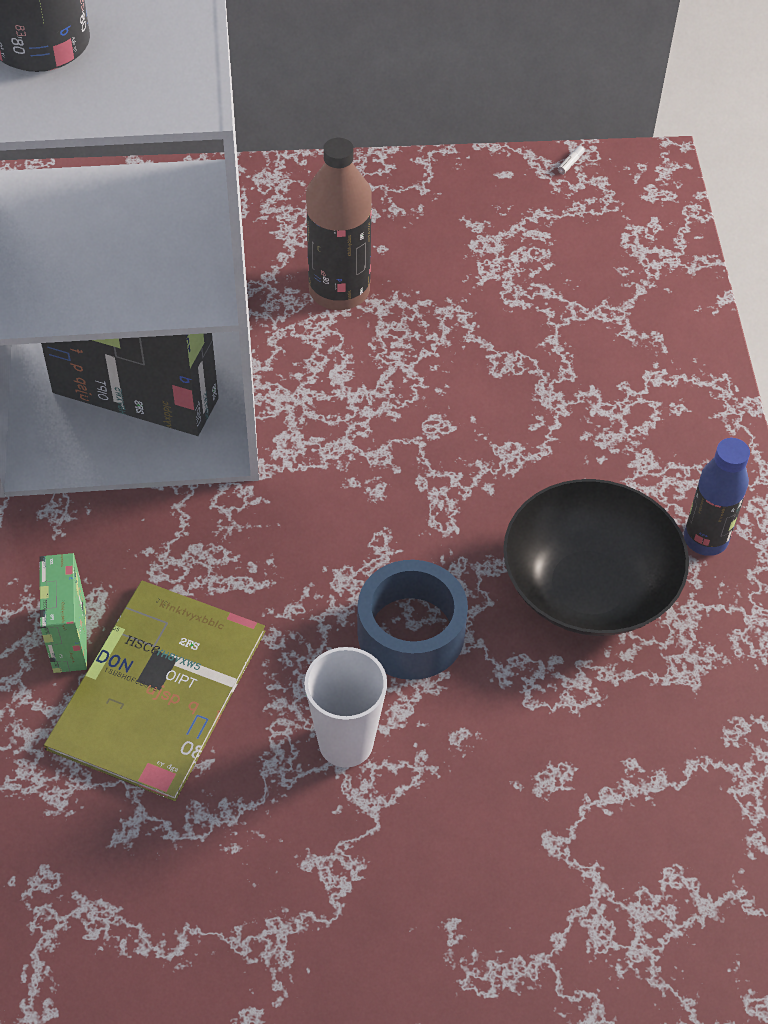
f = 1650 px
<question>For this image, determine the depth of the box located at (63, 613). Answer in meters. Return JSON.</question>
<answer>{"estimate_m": 1.4}</answer>
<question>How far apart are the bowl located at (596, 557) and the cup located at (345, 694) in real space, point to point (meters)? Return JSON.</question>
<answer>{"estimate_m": 0.3}</answer>
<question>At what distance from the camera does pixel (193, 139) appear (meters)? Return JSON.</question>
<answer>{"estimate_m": 1.3}</answer>
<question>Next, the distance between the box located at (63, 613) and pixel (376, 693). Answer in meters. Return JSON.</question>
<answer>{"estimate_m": 0.3}</answer>
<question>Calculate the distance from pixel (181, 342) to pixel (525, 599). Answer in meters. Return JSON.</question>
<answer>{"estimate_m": 0.4}</answer>
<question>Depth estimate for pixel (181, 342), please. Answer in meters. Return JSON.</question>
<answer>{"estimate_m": 1.5}</answer>
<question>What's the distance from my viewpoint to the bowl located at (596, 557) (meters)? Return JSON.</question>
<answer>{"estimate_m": 1.6}</answer>
